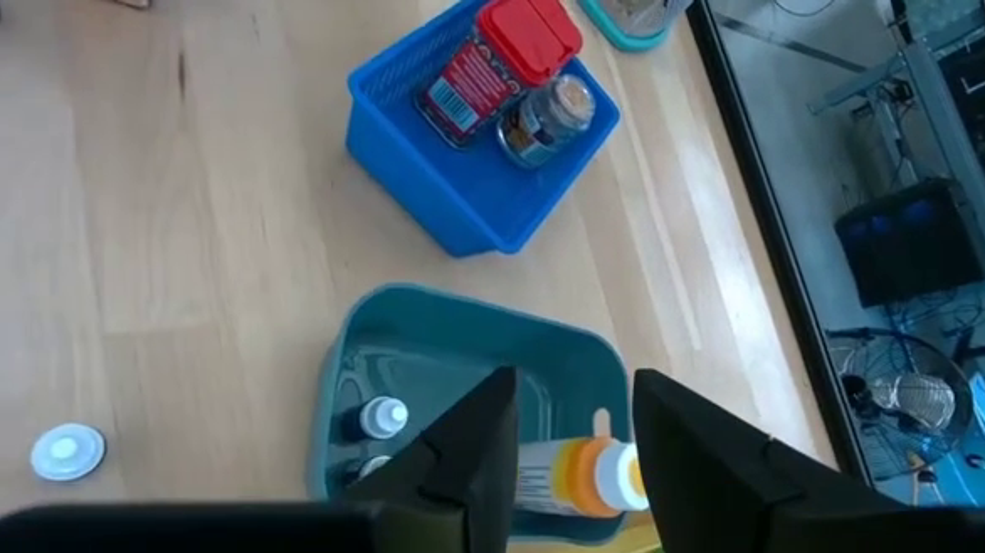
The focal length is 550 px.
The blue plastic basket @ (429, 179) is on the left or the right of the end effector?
Left.
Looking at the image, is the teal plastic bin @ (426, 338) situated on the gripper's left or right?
Left.
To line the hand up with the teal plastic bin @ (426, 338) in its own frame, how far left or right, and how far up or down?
6.4 cm left, then 5.9 cm down.
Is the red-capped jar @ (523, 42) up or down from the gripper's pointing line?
Up.
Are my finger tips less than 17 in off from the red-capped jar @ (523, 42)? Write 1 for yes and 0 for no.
1
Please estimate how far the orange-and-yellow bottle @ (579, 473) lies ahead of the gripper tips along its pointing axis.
10.3 cm.
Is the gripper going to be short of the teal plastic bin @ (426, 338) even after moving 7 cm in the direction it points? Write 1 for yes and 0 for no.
1
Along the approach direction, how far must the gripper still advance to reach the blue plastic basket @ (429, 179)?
16.7 cm.
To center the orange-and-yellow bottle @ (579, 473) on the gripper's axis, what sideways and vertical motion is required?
1.1 cm right, then 10.0 cm down.
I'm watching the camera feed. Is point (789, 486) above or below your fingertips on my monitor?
Below.
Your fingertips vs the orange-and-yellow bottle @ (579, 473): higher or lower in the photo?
Higher.
